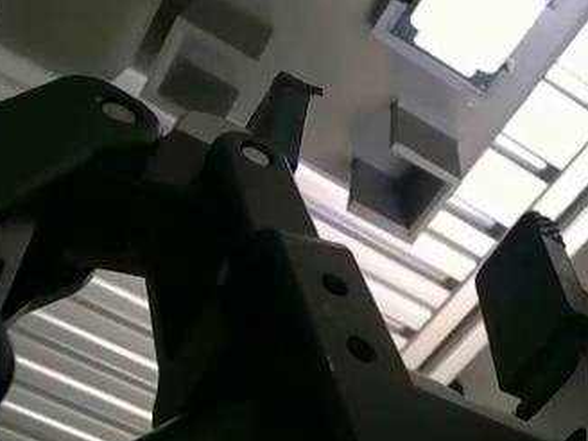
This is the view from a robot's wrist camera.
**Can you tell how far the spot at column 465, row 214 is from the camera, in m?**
0.341

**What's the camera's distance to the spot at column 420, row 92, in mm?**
302

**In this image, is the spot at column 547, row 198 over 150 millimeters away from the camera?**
Yes

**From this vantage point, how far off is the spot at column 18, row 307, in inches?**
3.9

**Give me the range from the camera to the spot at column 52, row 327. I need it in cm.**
41.2

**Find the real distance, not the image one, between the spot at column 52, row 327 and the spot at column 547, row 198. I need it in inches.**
10.8

